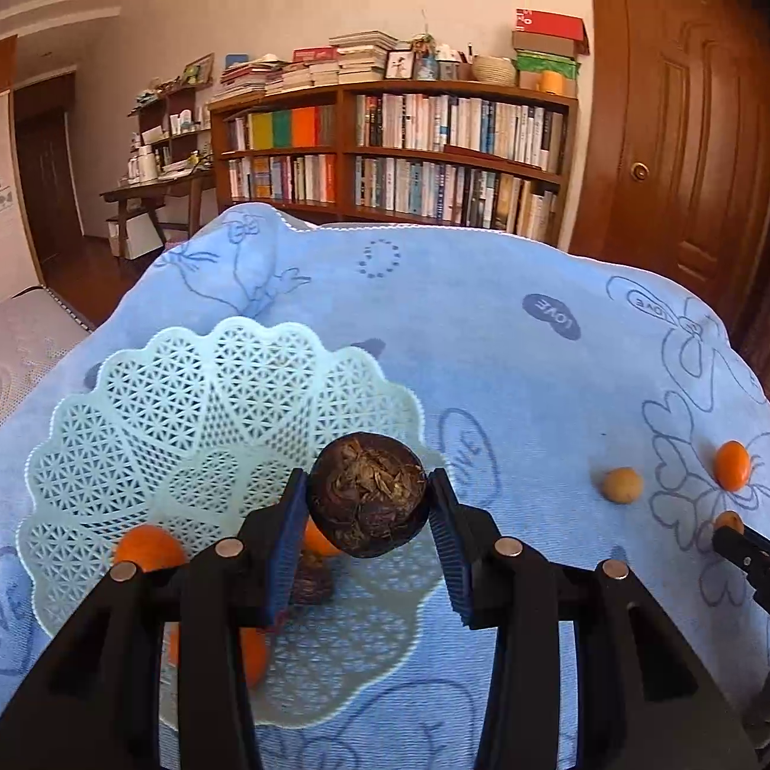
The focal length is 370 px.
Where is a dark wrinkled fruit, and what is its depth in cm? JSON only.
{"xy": [368, 501], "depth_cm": 10.4}
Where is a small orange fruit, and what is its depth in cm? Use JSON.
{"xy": [147, 546], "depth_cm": 13.1}
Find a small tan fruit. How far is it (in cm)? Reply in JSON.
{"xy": [621, 485], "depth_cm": 18.5}
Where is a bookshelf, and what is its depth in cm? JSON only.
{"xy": [345, 151], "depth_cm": 117.3}
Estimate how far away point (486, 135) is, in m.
0.924
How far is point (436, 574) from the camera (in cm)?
12.7
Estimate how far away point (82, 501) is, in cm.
14.7
